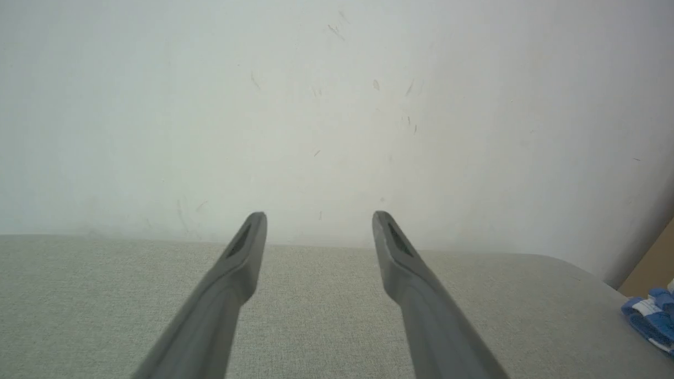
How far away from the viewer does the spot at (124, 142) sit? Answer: 42.0 cm
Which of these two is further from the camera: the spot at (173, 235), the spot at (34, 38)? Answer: the spot at (173, 235)
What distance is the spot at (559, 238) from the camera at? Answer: 74.8 cm
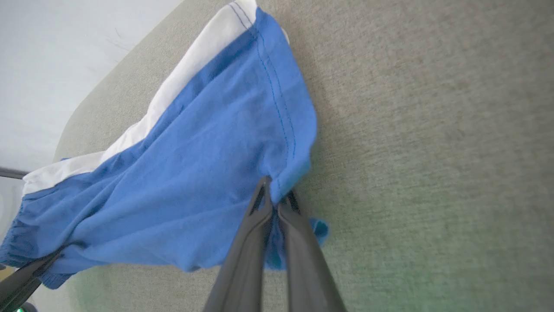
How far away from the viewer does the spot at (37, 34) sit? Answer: 46.9 cm
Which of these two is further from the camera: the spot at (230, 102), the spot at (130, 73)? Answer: the spot at (130, 73)
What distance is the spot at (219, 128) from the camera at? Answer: 12.5 cm
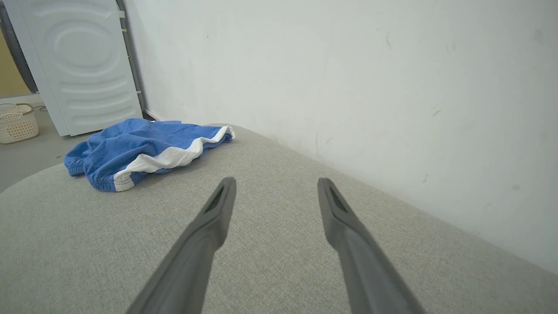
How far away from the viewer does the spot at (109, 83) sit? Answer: 132.6 cm
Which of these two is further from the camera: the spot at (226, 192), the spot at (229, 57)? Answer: the spot at (229, 57)
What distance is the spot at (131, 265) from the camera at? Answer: 20.8 cm
